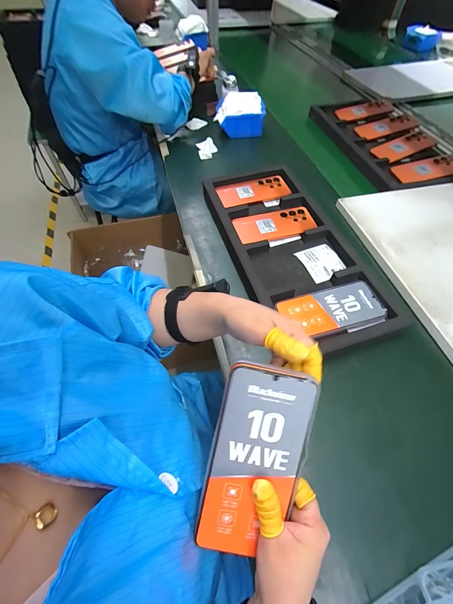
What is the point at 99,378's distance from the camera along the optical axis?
241 millimetres

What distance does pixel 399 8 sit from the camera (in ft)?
4.41

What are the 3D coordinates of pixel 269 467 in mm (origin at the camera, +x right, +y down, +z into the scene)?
(38, 144, 238)

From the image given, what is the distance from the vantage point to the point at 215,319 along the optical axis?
30.5 centimetres

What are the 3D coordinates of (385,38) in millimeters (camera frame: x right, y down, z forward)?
(853, -1413, 1468)

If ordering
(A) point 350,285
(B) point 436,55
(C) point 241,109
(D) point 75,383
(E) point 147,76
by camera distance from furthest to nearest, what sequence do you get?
(B) point 436,55 → (C) point 241,109 → (E) point 147,76 → (A) point 350,285 → (D) point 75,383

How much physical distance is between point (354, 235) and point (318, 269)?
121 mm

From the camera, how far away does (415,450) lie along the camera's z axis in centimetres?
36.1

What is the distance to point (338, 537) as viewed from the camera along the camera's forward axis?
320mm

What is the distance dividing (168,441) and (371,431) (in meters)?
0.29

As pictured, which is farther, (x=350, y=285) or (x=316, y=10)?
(x=316, y=10)

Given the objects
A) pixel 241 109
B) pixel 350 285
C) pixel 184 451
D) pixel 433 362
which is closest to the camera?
pixel 184 451

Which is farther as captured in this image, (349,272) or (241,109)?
(241,109)

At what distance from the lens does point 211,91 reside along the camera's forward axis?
2.999 ft

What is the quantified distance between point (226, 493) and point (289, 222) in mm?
503

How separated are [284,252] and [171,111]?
50.9 cm

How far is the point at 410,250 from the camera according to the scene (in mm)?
541

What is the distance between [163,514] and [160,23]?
1787mm

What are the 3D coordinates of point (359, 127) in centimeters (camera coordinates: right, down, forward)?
(41.9, -54.9, 85.8)

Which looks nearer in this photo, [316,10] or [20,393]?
[20,393]

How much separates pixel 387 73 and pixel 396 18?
1.594 feet

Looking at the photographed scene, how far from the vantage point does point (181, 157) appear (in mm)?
781

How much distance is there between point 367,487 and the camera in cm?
34.4
